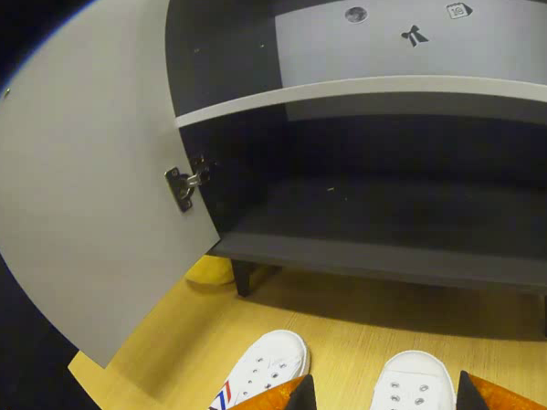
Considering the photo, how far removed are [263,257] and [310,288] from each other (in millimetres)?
122

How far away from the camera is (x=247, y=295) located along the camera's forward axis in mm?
438

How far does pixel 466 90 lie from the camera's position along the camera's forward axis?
154mm

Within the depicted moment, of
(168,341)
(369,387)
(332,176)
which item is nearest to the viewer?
(369,387)

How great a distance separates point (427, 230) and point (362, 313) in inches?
5.97

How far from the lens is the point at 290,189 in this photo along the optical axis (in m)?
0.474

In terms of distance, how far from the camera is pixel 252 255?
344 mm

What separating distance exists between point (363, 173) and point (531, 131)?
0.285m

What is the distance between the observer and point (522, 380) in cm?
16.1

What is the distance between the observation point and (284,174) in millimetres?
528

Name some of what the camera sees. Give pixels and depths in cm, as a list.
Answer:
- wooden floor [348,326]: 32.3 cm
- cabinet [403,198]: 35.4 cm

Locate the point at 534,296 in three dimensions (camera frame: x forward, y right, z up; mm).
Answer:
(250, 339, -128)

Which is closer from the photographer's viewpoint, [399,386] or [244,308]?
[399,386]

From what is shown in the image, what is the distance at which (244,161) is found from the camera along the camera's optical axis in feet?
1.466

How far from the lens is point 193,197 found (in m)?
0.369

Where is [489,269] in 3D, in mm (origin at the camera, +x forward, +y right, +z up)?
(201, 190, -62)

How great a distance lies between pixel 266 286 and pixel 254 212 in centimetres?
13.1
